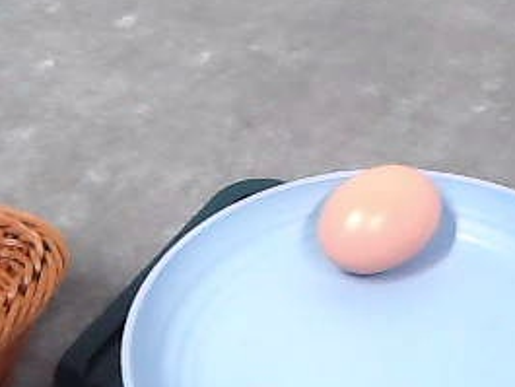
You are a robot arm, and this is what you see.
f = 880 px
Q1. If the egg seen at (379, 220) gets towed away from the middle of the image, which side goes last, right or left?
A1. left

Q2. Which way should the camera pan to push the egg seen at (379, 220) further from the centre of the view, right or left?
A2. left

